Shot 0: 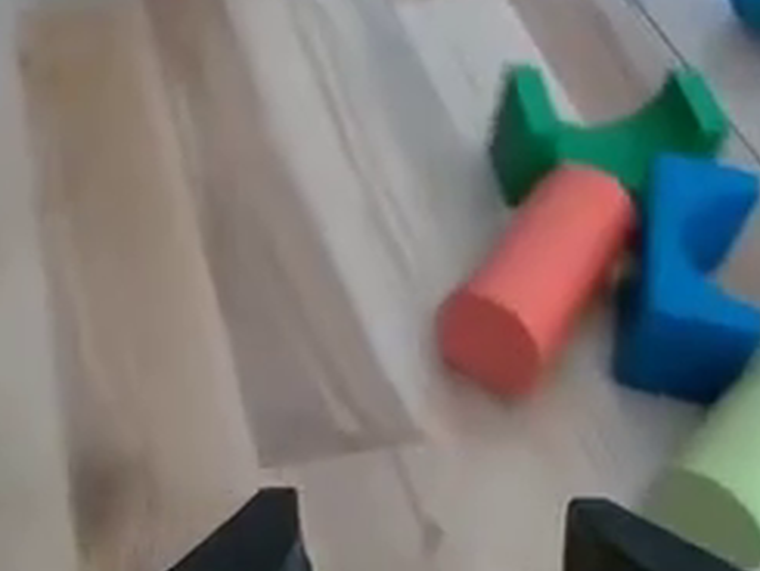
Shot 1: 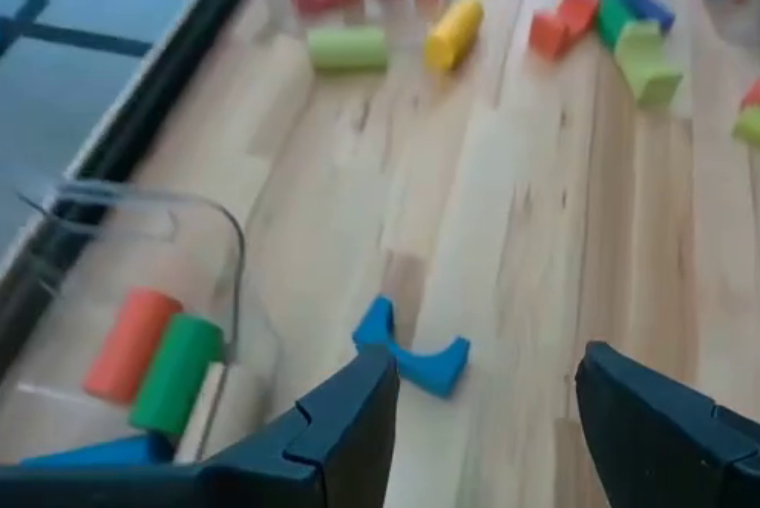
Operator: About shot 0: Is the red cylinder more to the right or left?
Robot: Right.
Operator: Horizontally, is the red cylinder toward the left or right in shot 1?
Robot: Left.
